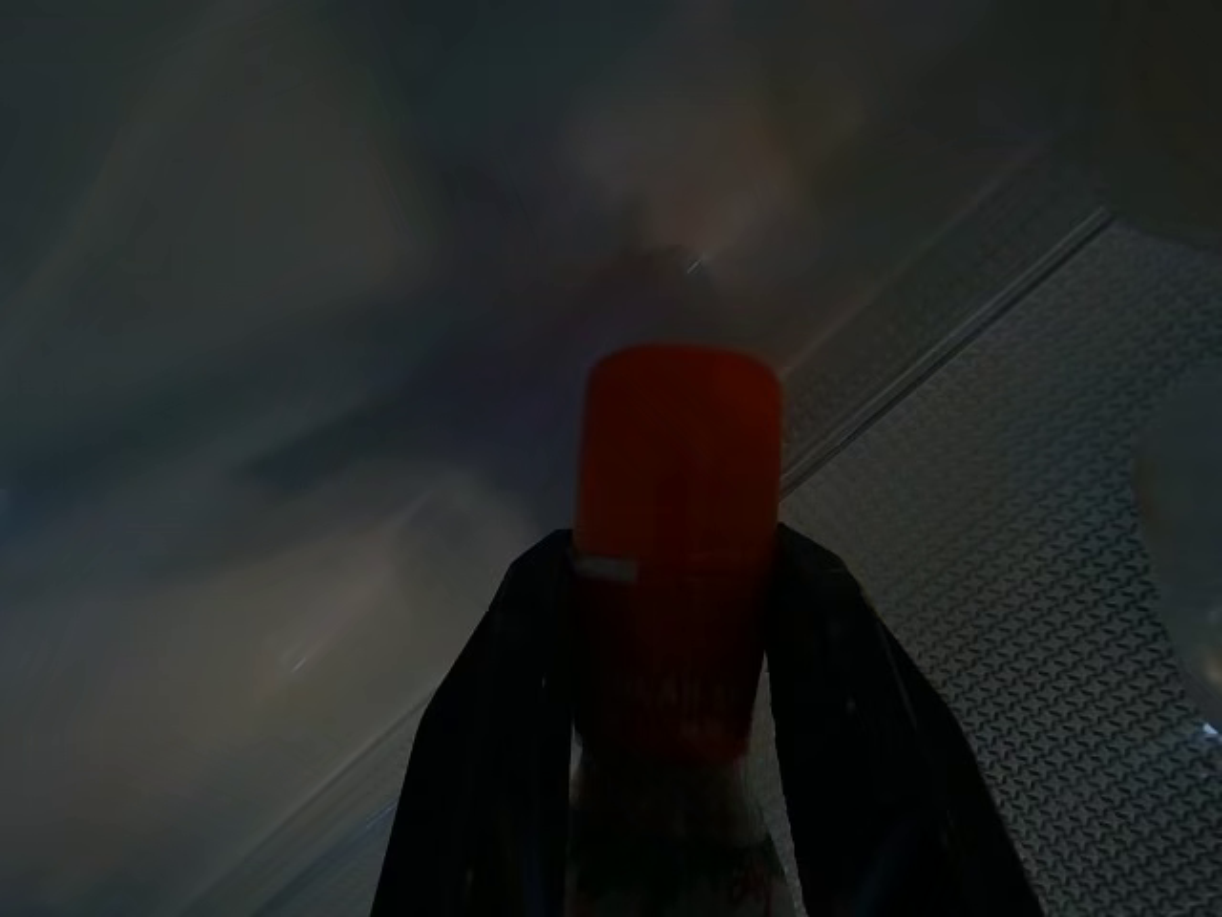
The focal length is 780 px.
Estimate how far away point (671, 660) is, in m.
0.09
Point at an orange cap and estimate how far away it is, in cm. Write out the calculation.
Location: (680, 440)
Endpoints: (671, 569), (691, 348)
Size in the image = √((691 − 671)² + (569 − 348)²) = 222 px
Physical size ≈ 2.6 cm
Depth = focal length × physical size / size in the image = 780 × 2.6 / 222 = 9.1 cm
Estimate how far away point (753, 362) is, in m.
0.09
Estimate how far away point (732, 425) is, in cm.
9.0
